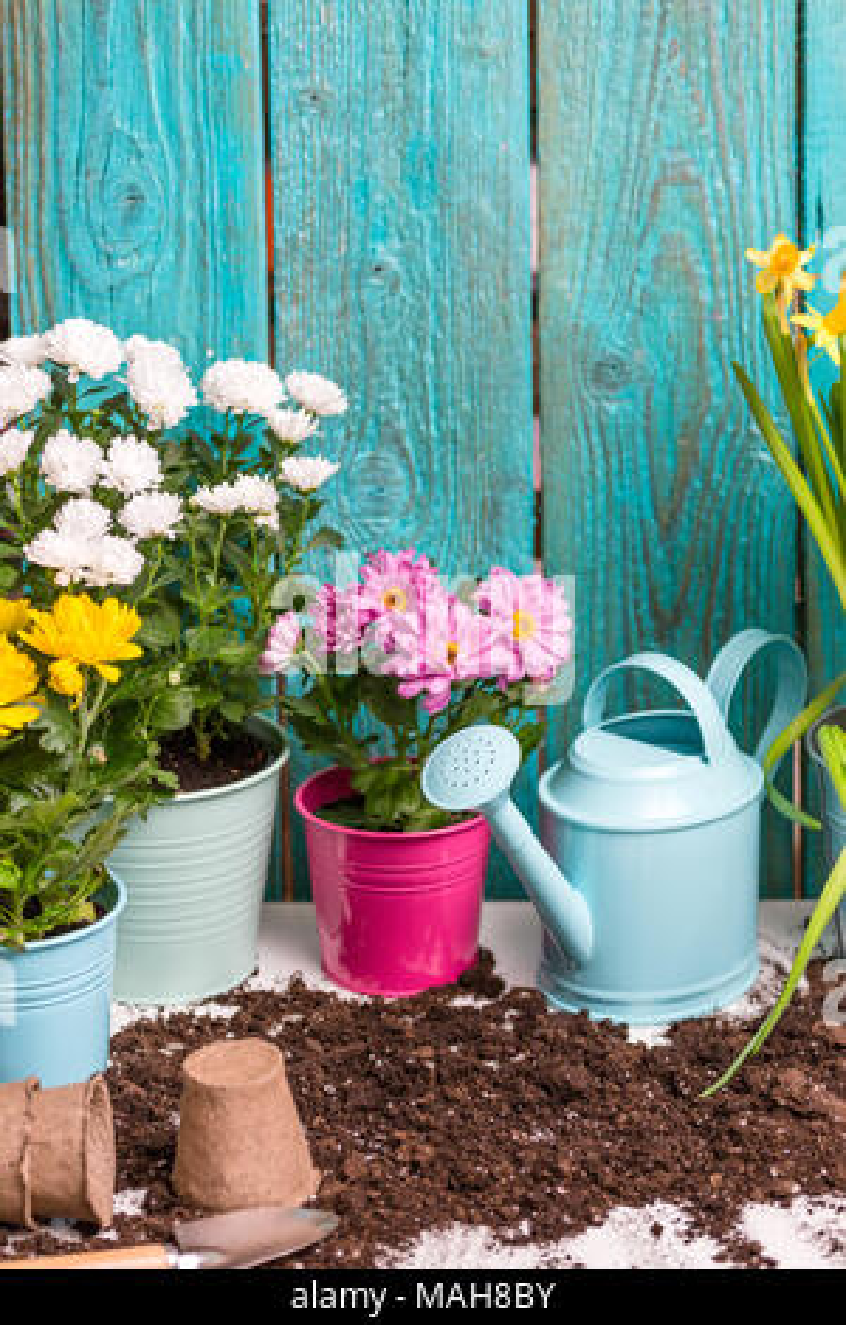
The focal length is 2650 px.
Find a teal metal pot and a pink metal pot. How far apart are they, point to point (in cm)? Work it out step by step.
Teal metal pot: at (198, 886), depth ~ 155.1 cm
Pink metal pot: at (393, 897), depth ~ 155.5 cm
Difference in the image plane ~ 11.4 cm
Depth difference = 155.5 - 155.1 = 0.4 cm
Distance = sqrt(difference in the image plane**2 + depth difference**2) = sqrt(11.4**2 + 0.4**2) = 11.4 cm
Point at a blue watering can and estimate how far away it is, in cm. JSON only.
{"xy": [638, 838], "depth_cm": 150.4}
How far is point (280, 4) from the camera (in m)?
1.606
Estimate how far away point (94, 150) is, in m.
1.624
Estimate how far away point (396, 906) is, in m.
1.557
